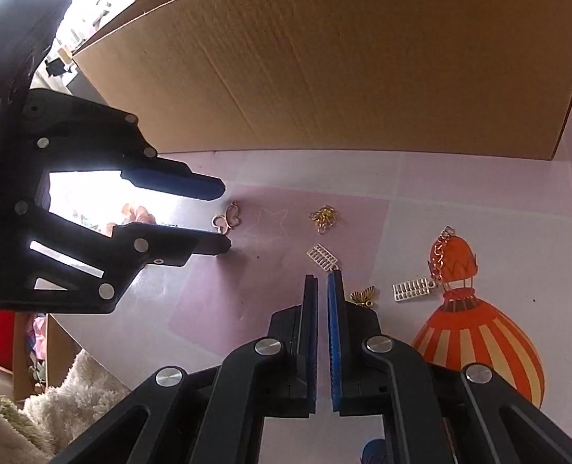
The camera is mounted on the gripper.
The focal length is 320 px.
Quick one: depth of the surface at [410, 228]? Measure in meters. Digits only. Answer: 0.138
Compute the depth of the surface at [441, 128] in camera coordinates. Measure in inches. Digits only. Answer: 5.3
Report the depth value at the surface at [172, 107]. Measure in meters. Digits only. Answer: 0.186
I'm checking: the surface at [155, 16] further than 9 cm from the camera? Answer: yep
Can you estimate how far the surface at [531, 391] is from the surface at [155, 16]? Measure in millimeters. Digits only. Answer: 230
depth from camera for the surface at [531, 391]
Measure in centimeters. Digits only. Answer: 8.3
